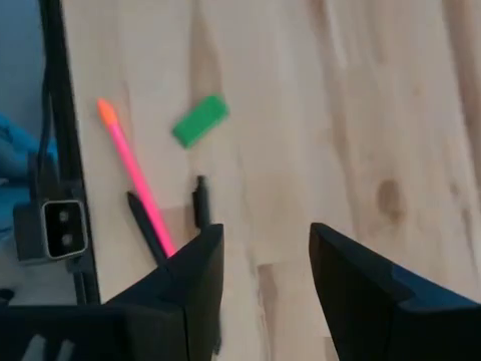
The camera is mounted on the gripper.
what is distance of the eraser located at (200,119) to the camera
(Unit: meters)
Depth: 0.270 m.
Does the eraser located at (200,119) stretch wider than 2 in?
no
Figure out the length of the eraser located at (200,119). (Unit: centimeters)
Somewhere around 5.2 cm.
